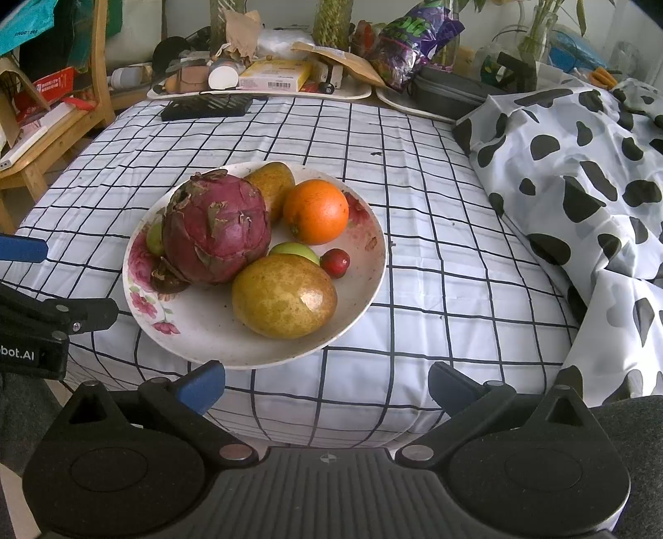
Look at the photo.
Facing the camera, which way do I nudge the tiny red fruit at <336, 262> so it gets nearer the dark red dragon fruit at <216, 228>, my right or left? right
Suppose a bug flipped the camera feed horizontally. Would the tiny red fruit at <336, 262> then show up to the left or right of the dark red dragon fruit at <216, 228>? left
